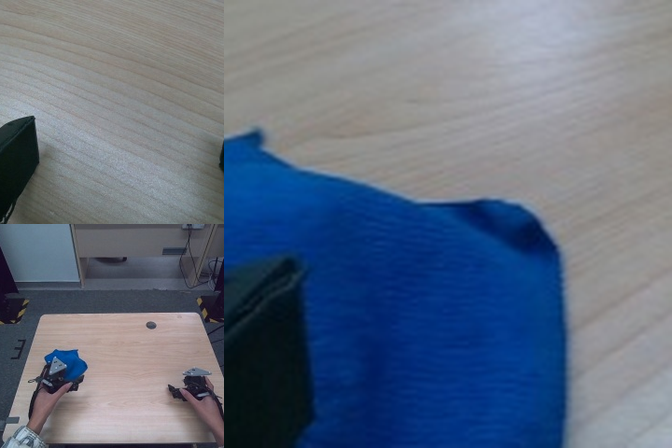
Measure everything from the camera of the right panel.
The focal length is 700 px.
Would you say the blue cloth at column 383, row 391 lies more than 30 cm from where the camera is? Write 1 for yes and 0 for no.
0

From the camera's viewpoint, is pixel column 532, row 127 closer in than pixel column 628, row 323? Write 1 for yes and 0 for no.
0

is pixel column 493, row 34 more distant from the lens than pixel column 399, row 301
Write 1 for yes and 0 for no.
1

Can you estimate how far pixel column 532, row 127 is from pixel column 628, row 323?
7.8 cm

